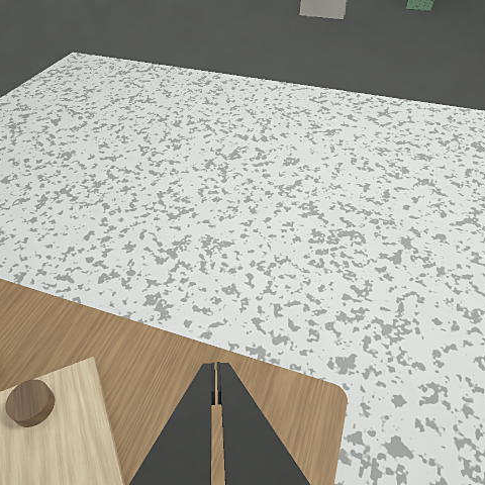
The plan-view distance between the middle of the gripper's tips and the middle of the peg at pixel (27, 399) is 6.1 inches.
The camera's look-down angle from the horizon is 46°.
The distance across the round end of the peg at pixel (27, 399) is 1.2 inches.
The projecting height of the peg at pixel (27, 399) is 0.5 inches.
